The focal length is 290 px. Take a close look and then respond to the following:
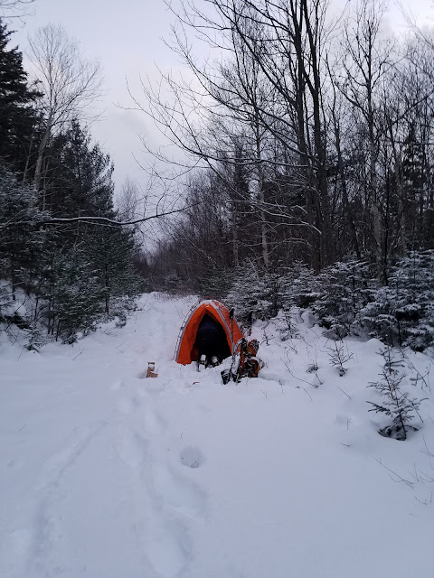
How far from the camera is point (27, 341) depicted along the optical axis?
5.90 metres

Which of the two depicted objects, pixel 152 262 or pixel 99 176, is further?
pixel 152 262

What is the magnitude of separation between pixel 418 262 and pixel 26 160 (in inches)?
630

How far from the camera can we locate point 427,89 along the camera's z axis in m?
7.72

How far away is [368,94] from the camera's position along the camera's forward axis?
738cm

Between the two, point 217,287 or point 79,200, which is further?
point 79,200

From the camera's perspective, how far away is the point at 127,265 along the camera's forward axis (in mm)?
14859

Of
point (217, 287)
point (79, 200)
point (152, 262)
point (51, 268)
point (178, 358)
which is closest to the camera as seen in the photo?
point (178, 358)

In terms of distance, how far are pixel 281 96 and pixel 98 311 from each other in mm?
7552

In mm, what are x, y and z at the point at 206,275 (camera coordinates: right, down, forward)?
(-544, -733, 14977)

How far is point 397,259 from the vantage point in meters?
5.70

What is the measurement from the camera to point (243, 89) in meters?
5.96

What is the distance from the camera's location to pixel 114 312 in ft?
37.8

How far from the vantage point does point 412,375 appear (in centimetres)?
330

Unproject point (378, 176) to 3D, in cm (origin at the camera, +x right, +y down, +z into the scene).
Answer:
(416, -290, 738)

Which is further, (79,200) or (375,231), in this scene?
(79,200)

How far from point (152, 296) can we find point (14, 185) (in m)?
15.0

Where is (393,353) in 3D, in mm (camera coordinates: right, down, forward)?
(2395, 876, 3883)

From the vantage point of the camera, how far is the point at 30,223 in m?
6.27

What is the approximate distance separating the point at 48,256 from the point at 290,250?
25.7 ft

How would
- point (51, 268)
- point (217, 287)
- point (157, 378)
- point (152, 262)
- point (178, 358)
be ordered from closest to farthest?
point (157, 378)
point (178, 358)
point (51, 268)
point (217, 287)
point (152, 262)

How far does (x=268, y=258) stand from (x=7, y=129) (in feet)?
42.4

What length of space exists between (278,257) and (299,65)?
7.10 m
